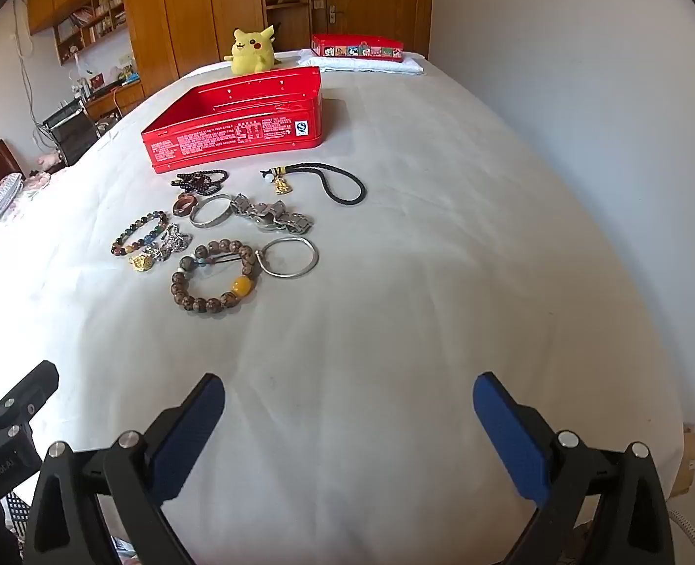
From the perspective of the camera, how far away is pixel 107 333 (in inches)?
7.58

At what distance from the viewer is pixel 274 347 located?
189 mm

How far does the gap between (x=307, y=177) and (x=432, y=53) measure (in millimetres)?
2663

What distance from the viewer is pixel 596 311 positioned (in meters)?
0.20

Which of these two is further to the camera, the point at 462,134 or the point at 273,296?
the point at 462,134

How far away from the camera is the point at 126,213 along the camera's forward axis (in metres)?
0.29

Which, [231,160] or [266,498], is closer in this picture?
[266,498]

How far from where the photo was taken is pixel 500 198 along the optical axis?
0.30 meters

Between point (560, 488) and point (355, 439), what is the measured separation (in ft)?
0.41

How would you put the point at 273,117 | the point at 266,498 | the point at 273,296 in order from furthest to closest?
the point at 273,117 → the point at 273,296 → the point at 266,498

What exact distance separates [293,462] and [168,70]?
8.711ft

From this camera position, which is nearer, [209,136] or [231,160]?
[209,136]

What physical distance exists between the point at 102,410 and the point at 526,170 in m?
0.53

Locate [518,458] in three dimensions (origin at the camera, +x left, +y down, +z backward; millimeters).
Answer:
(-50, 50, -66)

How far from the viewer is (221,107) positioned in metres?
0.48

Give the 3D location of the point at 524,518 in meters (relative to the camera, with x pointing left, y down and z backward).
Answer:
(-0.105, 0.138, -0.114)

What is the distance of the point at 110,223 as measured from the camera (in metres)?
0.29

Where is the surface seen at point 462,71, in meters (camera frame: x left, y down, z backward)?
(-0.768, -1.434, -1.560)

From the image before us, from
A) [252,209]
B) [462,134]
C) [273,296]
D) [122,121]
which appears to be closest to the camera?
[273,296]

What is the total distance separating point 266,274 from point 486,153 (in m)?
0.34

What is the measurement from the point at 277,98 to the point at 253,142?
0.731 ft

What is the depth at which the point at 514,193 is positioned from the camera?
0.31 meters

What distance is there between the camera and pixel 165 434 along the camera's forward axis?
0.07 metres
